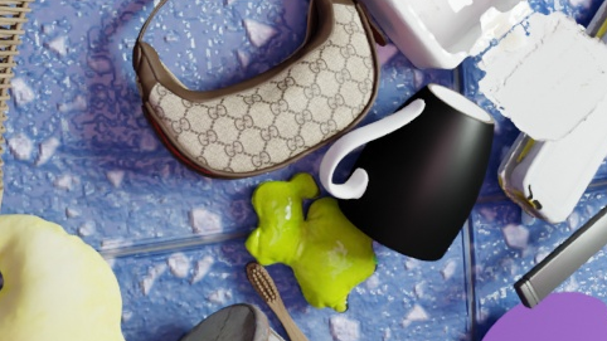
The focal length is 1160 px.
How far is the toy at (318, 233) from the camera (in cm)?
79.3
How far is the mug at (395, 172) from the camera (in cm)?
76.5
